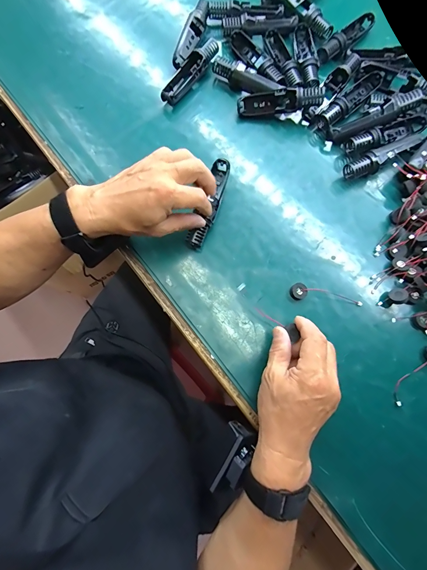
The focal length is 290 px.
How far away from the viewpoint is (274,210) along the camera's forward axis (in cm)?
40.9

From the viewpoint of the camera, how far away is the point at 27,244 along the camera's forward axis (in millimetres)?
310

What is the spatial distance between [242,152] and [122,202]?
220mm

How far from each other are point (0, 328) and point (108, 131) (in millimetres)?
940

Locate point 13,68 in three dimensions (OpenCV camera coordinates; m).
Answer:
(-0.342, -0.369, 0.491)

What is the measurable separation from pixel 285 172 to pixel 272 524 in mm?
423

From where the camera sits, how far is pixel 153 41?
0.48 m

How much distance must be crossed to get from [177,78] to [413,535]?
67.7cm

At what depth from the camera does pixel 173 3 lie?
0.50 metres

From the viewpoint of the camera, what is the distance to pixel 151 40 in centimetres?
48.2

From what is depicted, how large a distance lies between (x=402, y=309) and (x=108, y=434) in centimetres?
38.2

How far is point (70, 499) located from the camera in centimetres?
21.7

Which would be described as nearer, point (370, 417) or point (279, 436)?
point (279, 436)

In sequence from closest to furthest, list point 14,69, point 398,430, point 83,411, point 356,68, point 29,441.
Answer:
point 29,441, point 83,411, point 398,430, point 356,68, point 14,69

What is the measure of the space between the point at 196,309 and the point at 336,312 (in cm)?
18.4

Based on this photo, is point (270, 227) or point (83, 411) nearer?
point (83, 411)

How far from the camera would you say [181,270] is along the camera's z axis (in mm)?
386

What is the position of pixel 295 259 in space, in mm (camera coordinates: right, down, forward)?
(112, -34, 391)

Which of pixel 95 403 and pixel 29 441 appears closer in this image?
pixel 29 441

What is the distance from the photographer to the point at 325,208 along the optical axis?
16.19 inches

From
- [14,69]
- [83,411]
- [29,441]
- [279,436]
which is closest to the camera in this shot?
[29,441]

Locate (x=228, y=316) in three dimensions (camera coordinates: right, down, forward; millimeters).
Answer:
(19, 41, 374)

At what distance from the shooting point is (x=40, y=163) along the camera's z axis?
640 millimetres
